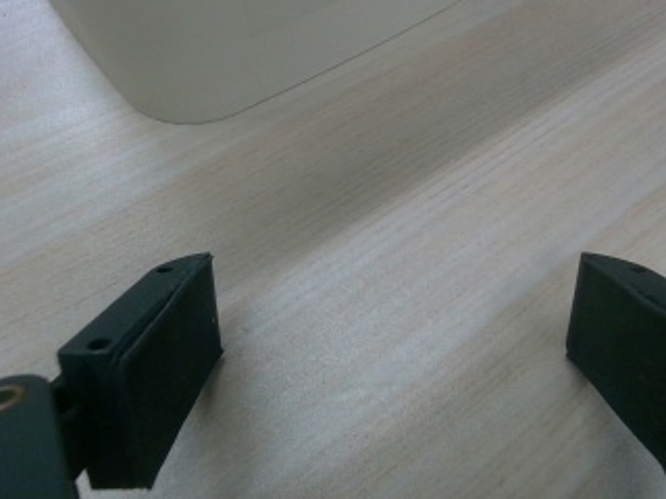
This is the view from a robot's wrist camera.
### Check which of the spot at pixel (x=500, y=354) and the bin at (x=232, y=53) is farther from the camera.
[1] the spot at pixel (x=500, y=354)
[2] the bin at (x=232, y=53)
[2]

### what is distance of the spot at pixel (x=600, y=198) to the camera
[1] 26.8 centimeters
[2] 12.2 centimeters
[2]

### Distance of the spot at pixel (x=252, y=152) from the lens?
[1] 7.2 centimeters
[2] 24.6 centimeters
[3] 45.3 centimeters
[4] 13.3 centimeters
[4]

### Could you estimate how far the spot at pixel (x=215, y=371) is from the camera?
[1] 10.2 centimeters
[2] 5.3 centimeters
[1]

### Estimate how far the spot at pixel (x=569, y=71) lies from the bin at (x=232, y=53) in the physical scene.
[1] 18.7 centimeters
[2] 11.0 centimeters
[2]

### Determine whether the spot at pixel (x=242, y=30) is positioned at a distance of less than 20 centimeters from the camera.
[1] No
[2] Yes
[2]

